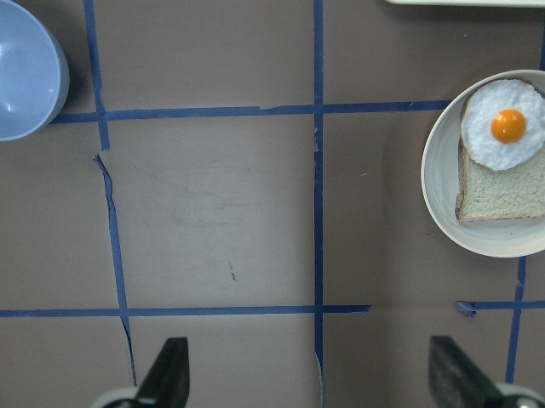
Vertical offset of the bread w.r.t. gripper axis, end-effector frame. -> 4.2 centimetres up
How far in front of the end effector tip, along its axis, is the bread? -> 27.8 centimetres
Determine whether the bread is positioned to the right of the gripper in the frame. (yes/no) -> Yes
